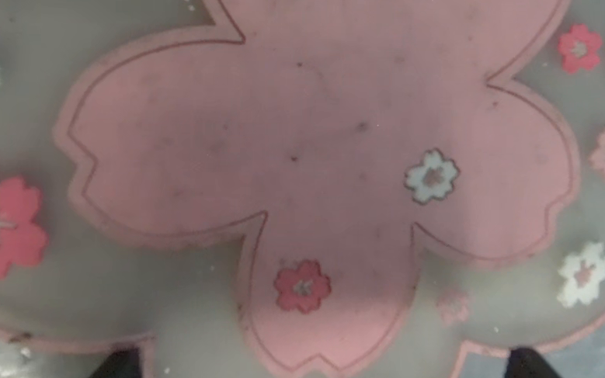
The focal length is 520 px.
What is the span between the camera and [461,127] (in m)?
0.104

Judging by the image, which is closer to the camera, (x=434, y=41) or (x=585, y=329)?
(x=434, y=41)

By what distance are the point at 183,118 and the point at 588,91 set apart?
8.3cm

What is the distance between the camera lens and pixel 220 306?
106mm

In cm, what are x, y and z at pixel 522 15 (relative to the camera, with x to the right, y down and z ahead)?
(4.4, -3.2, 9.8)

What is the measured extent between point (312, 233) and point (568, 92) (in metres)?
0.060

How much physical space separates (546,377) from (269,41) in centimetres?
6.8

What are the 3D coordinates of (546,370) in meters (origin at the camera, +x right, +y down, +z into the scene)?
(0.040, 0.026, 0.090)

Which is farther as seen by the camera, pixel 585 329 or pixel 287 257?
pixel 585 329

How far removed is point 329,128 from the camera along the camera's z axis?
0.098 metres

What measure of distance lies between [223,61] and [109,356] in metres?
0.055

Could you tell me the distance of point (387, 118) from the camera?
100 millimetres

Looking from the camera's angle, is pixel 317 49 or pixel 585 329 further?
pixel 585 329

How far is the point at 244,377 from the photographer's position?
113mm

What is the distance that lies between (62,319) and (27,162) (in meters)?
0.027

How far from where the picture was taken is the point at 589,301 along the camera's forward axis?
12.7cm

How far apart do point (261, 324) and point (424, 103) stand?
5.1 centimetres

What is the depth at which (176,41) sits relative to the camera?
87 mm

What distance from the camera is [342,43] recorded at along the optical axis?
0.093 metres

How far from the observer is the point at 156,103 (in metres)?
0.090

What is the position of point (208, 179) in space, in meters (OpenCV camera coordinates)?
(-0.017, -0.002, 0.097)
